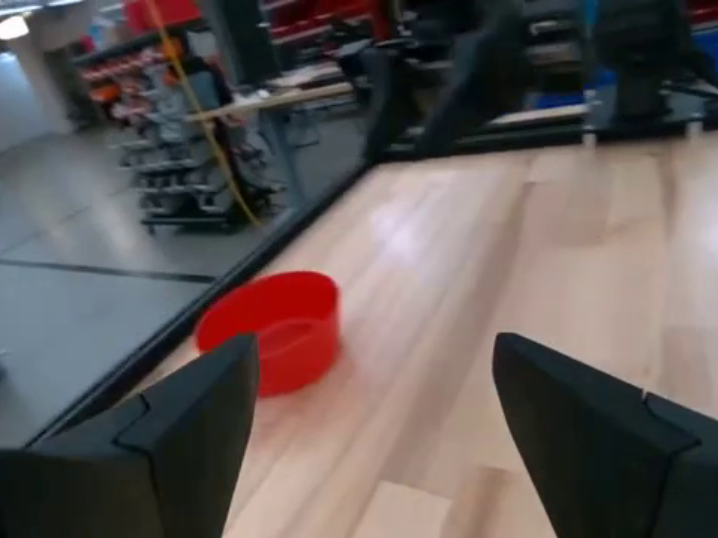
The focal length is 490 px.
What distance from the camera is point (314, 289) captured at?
414mm

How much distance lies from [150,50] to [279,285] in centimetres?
314.3

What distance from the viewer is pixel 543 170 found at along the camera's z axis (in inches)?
24.33

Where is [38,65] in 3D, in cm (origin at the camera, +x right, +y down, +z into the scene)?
(-365.8, -232.5, 532.8)

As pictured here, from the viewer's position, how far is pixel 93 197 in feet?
16.434

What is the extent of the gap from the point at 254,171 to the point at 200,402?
12.151 feet

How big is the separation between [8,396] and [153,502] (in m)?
2.804

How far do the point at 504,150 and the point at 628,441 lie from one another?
0.701 meters

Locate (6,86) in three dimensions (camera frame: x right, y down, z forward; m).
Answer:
(-4.010, -2.082, 5.296)

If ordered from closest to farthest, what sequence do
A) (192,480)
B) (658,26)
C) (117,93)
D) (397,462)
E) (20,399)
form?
(192,480), (397,462), (658,26), (20,399), (117,93)

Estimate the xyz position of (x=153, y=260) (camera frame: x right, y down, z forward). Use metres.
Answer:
(-1.445, -0.063, 3.338)

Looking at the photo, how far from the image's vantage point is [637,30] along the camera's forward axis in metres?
0.552

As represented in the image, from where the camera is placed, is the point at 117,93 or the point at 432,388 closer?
the point at 432,388

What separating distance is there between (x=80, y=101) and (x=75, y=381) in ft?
15.316

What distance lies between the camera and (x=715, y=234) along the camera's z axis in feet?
1.341

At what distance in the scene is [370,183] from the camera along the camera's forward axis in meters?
0.741

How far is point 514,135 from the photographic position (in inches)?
27.51

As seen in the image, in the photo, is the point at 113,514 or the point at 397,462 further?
the point at 397,462

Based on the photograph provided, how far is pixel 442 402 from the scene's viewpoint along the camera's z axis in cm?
32.0

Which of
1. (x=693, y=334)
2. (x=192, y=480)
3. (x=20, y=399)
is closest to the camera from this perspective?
(x=192, y=480)

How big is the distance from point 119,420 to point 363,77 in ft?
1.083

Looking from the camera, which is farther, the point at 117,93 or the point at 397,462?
the point at 117,93

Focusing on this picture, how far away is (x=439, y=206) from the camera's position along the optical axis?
60.2cm
